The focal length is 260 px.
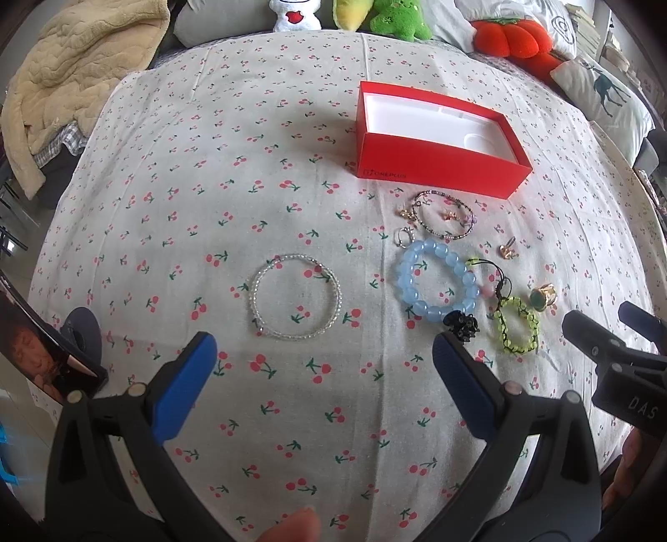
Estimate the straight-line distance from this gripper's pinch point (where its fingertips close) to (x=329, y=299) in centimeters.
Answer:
4.7

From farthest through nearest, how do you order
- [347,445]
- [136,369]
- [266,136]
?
1. [266,136]
2. [136,369]
3. [347,445]

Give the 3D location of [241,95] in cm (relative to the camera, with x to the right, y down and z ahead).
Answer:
(-11.4, -23.7, 29.4)

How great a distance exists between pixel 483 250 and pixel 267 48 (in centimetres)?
46.2

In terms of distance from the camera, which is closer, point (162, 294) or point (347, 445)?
point (347, 445)

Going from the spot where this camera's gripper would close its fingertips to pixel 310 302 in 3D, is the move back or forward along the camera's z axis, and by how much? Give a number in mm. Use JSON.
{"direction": "forward", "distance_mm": 45}

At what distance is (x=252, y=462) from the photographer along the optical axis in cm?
12.0

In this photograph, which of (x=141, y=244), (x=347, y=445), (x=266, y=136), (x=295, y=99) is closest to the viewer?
(x=347, y=445)

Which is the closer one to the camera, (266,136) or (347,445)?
(347,445)

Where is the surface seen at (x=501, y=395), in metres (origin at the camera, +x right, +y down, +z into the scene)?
(0.057, 0.042, 0.059)

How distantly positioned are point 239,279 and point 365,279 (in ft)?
0.301

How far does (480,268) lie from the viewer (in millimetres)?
187

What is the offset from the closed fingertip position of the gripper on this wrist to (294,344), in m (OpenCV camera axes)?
(-0.018, 0.018, 0.030)

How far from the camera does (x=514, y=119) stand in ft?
1.009

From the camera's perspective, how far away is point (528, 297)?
0.571 ft

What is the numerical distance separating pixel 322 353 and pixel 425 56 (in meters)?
0.498

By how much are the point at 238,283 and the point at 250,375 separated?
2.65 inches

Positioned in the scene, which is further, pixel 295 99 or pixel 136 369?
pixel 295 99

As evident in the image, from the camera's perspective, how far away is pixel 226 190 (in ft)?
0.713

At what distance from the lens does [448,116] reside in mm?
225

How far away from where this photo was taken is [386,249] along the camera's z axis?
194 millimetres

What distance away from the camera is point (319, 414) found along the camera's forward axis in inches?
5.40

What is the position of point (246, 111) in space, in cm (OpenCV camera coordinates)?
(-9.8, -19.5, 27.8)

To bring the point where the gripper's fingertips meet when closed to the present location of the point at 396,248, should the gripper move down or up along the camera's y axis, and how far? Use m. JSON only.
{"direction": "up", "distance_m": 0.046}

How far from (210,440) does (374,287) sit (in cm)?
15.7

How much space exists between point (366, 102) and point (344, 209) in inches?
4.84

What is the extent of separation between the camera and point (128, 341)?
160 mm
